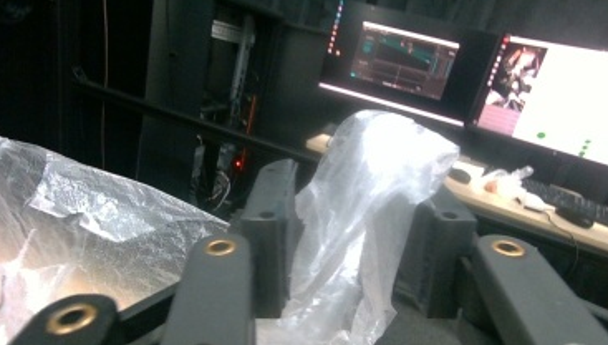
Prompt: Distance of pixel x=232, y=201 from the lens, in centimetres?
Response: 203.4 centimetres

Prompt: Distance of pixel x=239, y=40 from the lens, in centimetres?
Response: 190.1 centimetres

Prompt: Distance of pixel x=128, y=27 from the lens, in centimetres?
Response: 127.1 centimetres

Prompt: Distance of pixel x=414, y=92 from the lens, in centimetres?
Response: 139.2 centimetres

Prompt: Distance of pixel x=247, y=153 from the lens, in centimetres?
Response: 205.1 centimetres

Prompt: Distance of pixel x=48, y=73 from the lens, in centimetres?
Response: 127.4 centimetres

